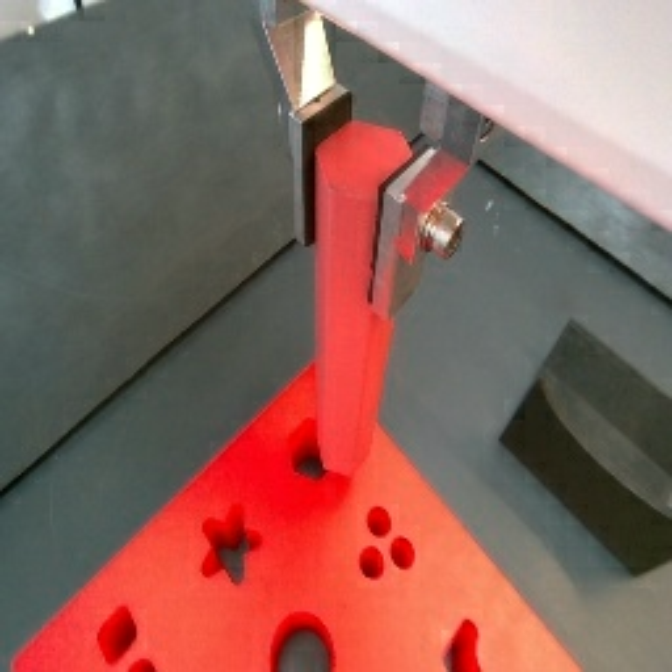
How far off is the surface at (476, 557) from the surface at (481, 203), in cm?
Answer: 33.2 cm
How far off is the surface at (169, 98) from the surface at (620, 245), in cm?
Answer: 46.6 cm
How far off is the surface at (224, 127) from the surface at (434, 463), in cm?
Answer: 29.1 cm
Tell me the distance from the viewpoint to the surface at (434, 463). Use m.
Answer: 0.336 m
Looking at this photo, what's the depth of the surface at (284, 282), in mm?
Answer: 417 mm
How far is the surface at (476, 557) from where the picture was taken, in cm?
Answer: 25.5 cm
